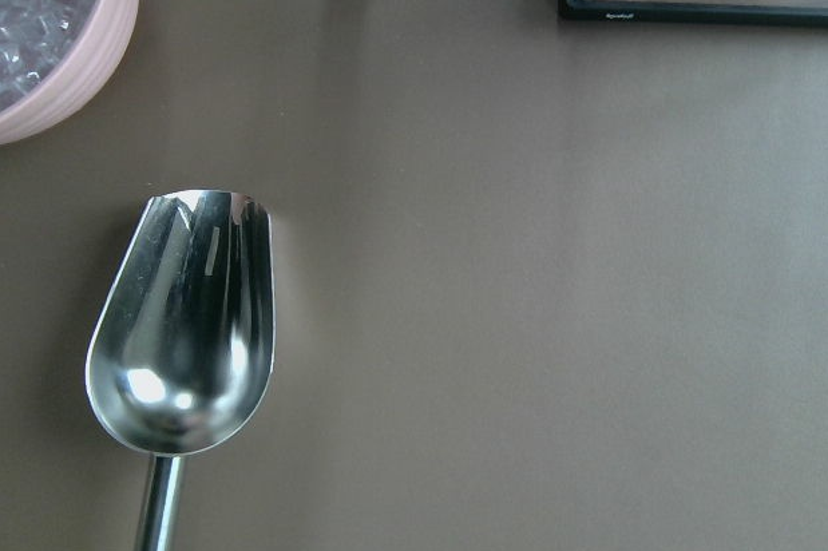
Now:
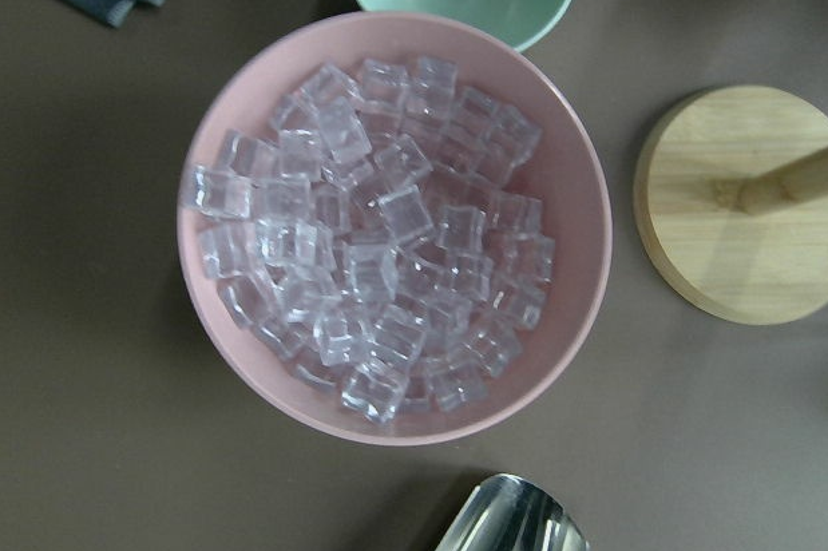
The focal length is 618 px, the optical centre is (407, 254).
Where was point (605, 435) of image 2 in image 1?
[289, 126]
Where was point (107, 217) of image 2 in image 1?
out of view
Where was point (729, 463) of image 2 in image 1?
[420, 111]
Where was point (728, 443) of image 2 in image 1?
[414, 93]
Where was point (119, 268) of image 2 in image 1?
out of view
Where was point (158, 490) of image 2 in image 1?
out of view
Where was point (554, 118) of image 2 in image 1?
out of view
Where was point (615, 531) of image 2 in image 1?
[327, 210]
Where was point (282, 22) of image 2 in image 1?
out of view
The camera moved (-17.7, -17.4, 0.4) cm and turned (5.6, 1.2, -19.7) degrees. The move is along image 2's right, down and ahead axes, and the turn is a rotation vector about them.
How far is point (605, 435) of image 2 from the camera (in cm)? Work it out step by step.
Match in image 1: (289, 126)
Lens distortion: small
With the camera's turn undone = (289, 126) rotated by (-5.6, -1.2, 19.7) degrees = (317, 153)
Parallax in x = 317 - 605 = -288 px
Pixels from centre = 317 - 407 = -90 px
Depth = (focal length * move right - pixels from centre * move ahead) / parallax = (618 * (-17.7) - (-90) * 0.4) / (-288) = (-10938.6 - (-36)) / (-288) = -10902.6 / (-288) = 37.9 cm
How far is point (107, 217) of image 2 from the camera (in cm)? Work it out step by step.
Match in image 1: out of view, so can't triangulate
Depth by eye ≈ 37.6 cm
